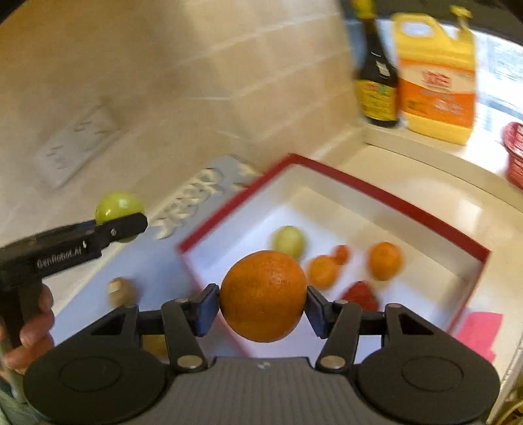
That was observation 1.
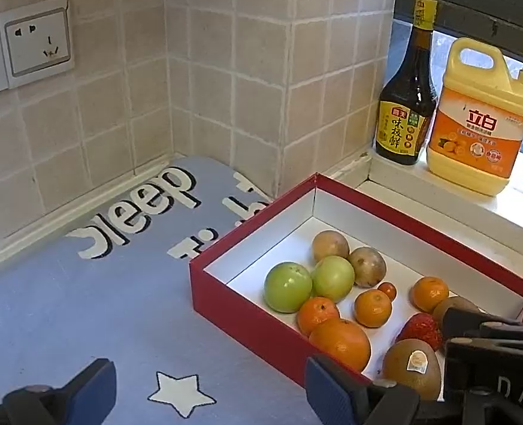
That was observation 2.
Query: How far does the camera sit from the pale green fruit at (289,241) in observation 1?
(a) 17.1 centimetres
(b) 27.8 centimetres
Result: b
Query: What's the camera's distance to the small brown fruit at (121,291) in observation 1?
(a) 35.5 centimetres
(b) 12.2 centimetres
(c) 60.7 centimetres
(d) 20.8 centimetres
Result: a
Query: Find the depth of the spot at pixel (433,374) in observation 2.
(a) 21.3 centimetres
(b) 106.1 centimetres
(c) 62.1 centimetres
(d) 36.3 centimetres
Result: d
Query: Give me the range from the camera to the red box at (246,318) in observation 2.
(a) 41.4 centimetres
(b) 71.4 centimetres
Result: a
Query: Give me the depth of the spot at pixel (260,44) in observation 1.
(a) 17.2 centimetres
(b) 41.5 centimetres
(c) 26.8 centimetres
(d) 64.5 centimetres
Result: c
